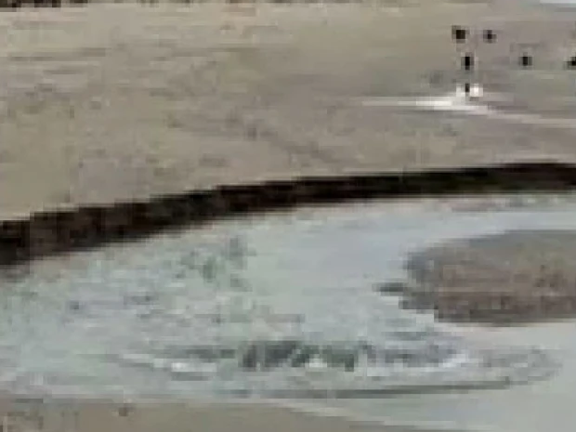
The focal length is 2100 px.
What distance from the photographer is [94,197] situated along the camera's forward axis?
17727 millimetres

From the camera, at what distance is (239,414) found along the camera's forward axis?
1084 centimetres

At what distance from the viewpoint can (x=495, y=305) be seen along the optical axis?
1488cm

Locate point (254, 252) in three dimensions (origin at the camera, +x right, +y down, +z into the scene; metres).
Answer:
(-0.27, 0.29, 16.89)

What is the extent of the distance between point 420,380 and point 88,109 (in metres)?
13.5

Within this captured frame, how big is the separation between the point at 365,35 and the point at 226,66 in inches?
573

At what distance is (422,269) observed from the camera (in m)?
16.2

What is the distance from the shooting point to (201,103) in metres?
27.3

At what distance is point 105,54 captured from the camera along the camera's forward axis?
3521cm

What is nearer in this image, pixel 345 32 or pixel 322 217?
pixel 322 217

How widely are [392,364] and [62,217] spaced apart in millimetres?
4852

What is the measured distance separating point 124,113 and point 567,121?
26.3ft

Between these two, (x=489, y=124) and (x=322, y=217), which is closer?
(x=322, y=217)

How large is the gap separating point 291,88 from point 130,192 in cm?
1385

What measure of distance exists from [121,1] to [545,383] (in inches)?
1678

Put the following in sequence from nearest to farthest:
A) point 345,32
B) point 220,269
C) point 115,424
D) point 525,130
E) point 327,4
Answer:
point 115,424 → point 220,269 → point 525,130 → point 345,32 → point 327,4

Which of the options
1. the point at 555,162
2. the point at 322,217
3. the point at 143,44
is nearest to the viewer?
the point at 322,217

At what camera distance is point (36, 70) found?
99.8ft

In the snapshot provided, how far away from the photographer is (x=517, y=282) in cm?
1581

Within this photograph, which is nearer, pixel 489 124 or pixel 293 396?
pixel 293 396

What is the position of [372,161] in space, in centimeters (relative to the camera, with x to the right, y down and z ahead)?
(90, -59, 2256)

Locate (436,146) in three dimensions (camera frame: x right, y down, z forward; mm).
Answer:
(1739, -819, 24675)

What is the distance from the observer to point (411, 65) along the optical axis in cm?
4071
